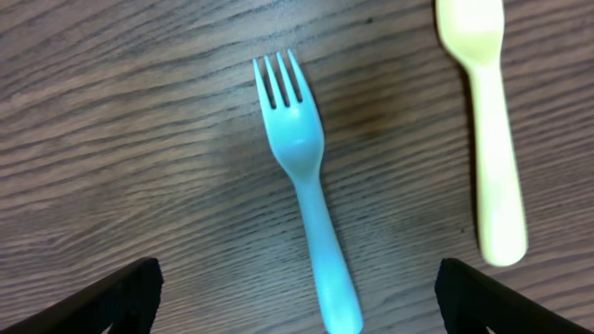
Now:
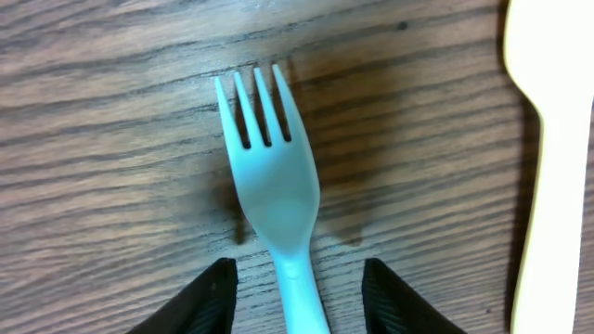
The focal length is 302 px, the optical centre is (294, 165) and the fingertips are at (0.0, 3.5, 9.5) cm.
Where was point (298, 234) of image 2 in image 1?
[311, 166]
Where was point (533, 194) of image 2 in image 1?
[475, 132]
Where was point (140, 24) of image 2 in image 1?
[205, 34]
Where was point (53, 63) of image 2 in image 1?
[152, 63]
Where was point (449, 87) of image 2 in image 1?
[406, 59]
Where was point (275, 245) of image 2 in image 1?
[295, 174]
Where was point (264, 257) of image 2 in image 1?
[289, 191]
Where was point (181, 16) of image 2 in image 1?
[229, 27]
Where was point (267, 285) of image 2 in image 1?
[294, 213]
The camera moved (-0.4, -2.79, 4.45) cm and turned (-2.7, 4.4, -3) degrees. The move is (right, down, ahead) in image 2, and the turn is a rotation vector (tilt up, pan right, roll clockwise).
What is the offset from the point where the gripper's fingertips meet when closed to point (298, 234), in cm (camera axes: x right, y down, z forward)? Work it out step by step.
In image 1: (311, 166)
Lens distortion: small
Without the rotation = (311, 166) rotated by (2.7, -4.4, 3) degrees = (288, 152)
Disparity in y = 152 - 234 = -82 px
Pixels from centre = 152 - 165 = -13 px
Depth = (focal length * move down - pixels from centre * move ahead) / disparity = (302 * (-2.79) - (-13) * 4.45) / (-82) = (-842.58 - (-57.85)) / (-82) = -784.73 / (-82) = 9.6 cm
Right of the camera = (x - centre x) * depth / focal length = (298 - 294) * 9.6 / 302 = 0.1 cm
Down from the camera = (y - centre y) * depth / focal length = (234 - 165) * 9.6 / 302 = 2.2 cm
Offset = (right, down, depth) - fingertips = (0.1, 2.2, 9.6) - (0.0, 3.5, 9.5) = (0.1, -1.3, 0.1) cm
Would the fingertips close on that exact spot? maybe
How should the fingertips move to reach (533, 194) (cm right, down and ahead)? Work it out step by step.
In image 1: (475, 132)
Lens distortion: small
Without the rotation = (475, 132) rotated by (2.7, -4.4, 3) degrees = (447, 128)
Disparity in x = 447 - 533 = -86 px
Pixels from centre = 447 - 294 = 153 px
Depth = (focal length * move right - pixels from centre * move ahead) / disparity = (302 * (-0.4) - 153 * 4.45) / (-86) = (-120.8 - 680.85) / (-86) = -801.65 / (-86) = 9.3 cm
Right of the camera = (x - centre x) * depth / focal length = (533 - 294) * 9.3 / 302 = 7.4 cm
Down from the camera = (y - centre y) * depth / focal length = (194 - 165) * 9.3 / 302 = 0.9 cm
Offset = (right, down, depth) - fingertips = (7.4, 0.9, 9.3) - (0.0, 3.5, 9.5) = (7.4, -2.6, -0.2) cm
Would the fingertips close on that exact spot? no
